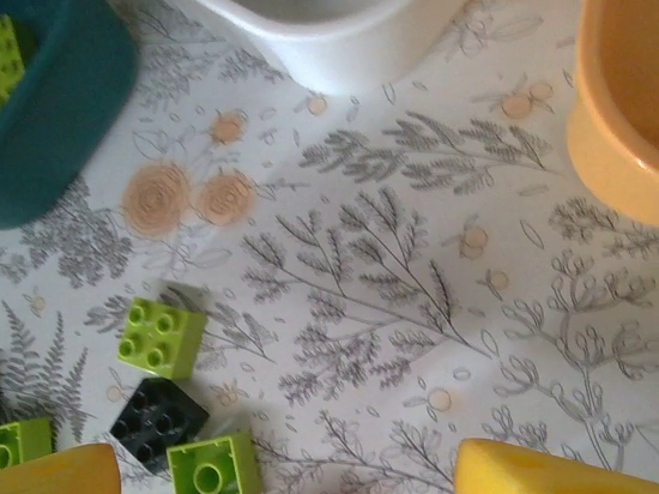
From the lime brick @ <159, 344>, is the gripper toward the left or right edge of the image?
right
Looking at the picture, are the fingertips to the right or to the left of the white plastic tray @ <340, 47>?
left
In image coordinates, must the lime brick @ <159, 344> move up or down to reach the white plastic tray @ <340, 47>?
up
